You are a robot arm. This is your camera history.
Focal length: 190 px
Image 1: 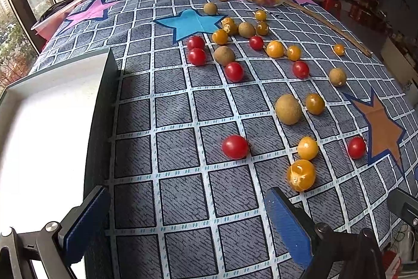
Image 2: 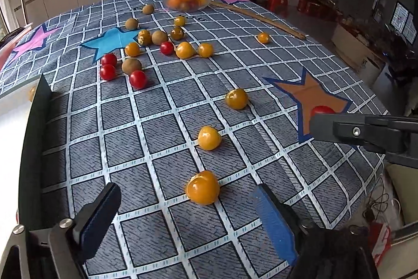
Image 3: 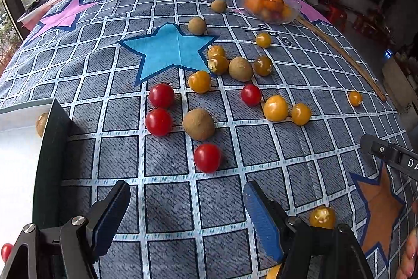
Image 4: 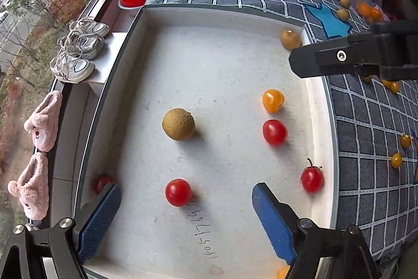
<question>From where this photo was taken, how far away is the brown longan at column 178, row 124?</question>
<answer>143 mm</answer>
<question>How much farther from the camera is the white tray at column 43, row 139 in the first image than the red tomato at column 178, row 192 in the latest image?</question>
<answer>33 mm</answer>
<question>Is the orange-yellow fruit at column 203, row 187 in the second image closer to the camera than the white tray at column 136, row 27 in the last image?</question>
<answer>yes</answer>
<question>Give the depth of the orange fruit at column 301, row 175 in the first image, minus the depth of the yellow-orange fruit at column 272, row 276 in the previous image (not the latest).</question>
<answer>27 mm</answer>
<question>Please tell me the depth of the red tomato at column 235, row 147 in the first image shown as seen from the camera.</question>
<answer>139 mm</answer>
